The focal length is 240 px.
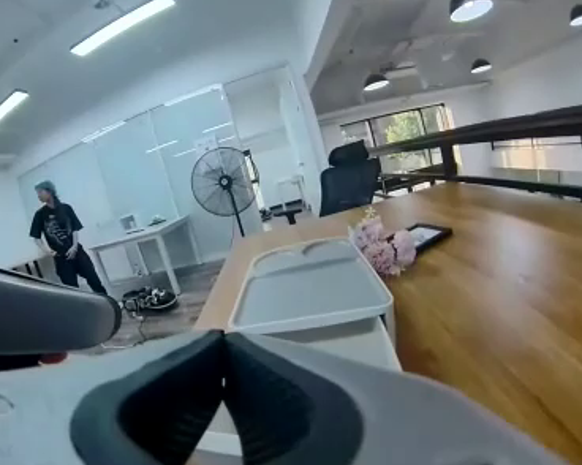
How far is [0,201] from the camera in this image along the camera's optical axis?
234.6 centimetres

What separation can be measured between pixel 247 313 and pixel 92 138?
4085 mm

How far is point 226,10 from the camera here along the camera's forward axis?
89.85 inches

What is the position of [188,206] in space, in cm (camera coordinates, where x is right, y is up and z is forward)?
(-139.5, 36.0, 308.2)

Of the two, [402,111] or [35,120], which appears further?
[402,111]

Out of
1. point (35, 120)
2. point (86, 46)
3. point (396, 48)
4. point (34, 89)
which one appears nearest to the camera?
point (86, 46)

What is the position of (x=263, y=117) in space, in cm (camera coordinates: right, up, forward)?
(-37.7, 183.1, 359.1)

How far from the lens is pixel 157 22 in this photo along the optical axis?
205.8 cm

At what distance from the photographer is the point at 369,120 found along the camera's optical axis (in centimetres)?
543.9

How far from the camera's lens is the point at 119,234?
258.3 centimetres

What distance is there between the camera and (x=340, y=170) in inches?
73.84

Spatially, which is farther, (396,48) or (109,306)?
(396,48)

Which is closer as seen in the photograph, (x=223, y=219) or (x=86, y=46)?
(x=86, y=46)

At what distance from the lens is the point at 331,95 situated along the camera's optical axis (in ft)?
16.681

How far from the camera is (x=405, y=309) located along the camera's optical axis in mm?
373

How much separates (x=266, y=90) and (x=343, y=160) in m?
2.257

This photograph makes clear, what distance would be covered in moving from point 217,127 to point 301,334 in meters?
3.210

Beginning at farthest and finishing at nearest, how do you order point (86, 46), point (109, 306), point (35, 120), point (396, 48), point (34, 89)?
point (396, 48), point (35, 120), point (34, 89), point (86, 46), point (109, 306)

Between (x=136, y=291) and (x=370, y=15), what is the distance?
5665 mm

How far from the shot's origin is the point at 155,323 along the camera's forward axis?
6.215 feet

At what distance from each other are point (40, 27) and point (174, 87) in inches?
80.82

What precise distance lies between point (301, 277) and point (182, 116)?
3.296 metres

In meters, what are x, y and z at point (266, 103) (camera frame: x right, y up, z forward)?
(-0.312, 2.065, 3.557)
